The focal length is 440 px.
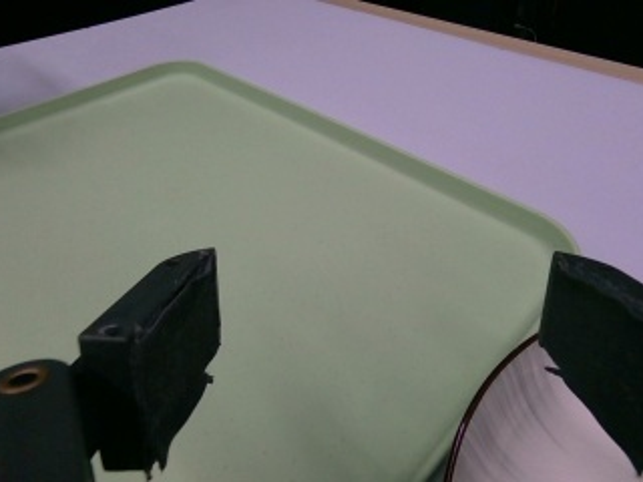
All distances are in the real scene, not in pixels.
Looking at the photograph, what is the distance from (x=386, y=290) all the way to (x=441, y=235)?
47 mm

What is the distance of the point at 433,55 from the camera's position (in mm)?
399

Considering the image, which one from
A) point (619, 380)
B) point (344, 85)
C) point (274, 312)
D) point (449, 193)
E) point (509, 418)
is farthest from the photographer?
point (344, 85)

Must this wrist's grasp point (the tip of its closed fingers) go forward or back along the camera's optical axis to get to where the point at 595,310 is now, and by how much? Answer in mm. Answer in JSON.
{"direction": "back", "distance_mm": 33}

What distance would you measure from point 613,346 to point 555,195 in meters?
0.195

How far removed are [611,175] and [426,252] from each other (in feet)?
0.439

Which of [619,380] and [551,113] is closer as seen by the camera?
[619,380]

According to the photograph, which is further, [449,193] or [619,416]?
[449,193]

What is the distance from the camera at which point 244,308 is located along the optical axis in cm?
20.1

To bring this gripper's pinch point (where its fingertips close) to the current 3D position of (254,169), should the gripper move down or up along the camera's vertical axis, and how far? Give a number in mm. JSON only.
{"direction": "up", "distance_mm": 52}

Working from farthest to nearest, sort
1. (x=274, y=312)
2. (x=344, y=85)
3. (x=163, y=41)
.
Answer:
(x=163, y=41), (x=344, y=85), (x=274, y=312)

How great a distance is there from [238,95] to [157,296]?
0.314 m

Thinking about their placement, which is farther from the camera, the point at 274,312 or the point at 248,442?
the point at 274,312

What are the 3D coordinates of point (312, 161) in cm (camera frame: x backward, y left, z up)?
(-28.3, 0.5, 5.1)

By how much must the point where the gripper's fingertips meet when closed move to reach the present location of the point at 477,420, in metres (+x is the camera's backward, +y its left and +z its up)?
(-0.015, -0.033, -0.047)

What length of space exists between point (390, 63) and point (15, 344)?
1.144 ft

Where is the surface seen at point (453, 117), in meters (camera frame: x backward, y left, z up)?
(-0.316, -0.097, 0.090)

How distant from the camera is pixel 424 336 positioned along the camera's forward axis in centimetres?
18.1

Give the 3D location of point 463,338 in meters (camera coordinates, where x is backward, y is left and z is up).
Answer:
(-0.178, -0.059, -0.040)

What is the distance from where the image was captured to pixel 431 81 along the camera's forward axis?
1.186 ft

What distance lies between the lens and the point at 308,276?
21.2 centimetres

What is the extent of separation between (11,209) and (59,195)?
2.8 centimetres

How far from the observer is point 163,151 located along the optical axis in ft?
1.009

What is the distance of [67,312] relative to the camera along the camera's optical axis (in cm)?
20.8

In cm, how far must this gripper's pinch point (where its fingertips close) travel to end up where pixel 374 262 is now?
10.3

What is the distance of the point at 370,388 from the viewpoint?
0.167m

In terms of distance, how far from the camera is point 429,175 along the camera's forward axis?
25.4 centimetres
